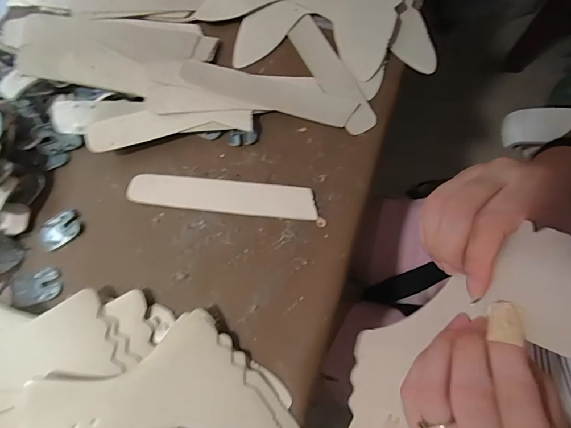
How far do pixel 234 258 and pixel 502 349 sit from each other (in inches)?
9.41

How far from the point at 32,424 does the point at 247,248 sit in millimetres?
216

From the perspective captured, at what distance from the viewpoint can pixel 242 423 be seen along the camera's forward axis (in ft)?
1.062

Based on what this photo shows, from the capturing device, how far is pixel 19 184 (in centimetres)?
39.2

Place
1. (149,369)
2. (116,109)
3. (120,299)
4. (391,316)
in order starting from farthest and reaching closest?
1. (391,316)
2. (116,109)
3. (120,299)
4. (149,369)

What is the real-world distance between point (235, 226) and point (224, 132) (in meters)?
0.100

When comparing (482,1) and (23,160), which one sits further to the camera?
(482,1)

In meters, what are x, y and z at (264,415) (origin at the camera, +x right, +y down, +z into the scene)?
(-0.017, 0.168, 0.330)

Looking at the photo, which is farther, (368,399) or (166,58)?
(166,58)

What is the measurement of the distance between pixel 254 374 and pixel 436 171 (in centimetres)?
100.0

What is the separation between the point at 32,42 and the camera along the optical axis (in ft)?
1.237

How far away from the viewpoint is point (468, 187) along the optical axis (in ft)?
0.751

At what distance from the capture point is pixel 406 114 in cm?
117.3

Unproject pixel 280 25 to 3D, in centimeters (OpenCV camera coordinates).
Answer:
(-0.6, -21.5, 45.3)

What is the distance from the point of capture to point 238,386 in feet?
1.086

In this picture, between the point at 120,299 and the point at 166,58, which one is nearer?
the point at 120,299

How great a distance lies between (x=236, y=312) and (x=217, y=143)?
0.570ft

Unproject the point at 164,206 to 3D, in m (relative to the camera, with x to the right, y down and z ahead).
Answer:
(-0.121, -0.008, 0.392)

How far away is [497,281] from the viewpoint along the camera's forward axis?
0.721 ft

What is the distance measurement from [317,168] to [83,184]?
23.7 cm

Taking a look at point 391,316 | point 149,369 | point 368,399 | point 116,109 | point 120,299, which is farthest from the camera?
point 391,316

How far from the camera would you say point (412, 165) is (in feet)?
3.842

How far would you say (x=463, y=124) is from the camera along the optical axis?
1.174m
